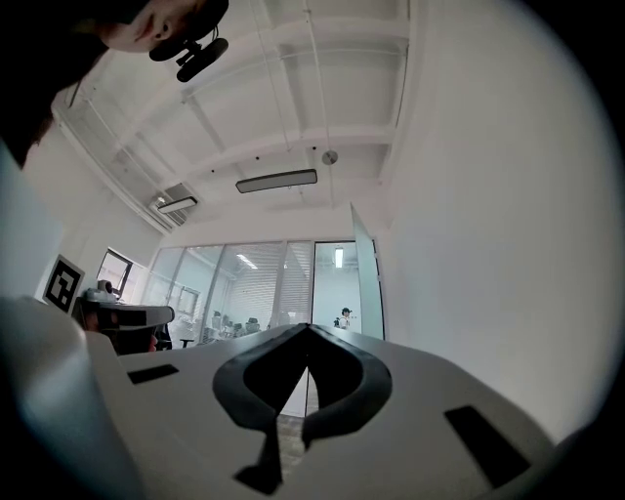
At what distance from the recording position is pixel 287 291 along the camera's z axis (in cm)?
193.0

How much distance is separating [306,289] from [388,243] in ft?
4.46

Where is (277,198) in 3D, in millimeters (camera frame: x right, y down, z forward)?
(-661, -1048, 2826)

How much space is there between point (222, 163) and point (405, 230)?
315.0cm

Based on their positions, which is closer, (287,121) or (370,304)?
(370,304)

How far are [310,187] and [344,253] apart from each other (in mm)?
1588

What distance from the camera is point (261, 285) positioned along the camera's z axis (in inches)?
79.28

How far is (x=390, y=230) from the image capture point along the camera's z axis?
6.976ft

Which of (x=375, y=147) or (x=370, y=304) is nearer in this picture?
(x=370, y=304)

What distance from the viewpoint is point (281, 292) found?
76.10 inches

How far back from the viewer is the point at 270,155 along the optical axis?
2.34m

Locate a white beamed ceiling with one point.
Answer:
[294, 89]

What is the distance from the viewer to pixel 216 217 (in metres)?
2.89

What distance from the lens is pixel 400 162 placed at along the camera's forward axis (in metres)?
1.79

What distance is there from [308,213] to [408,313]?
2.11 meters

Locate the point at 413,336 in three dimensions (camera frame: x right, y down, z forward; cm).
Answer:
(110.0, 91.6, 125.9)

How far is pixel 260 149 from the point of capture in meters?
2.02

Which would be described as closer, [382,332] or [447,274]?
[447,274]
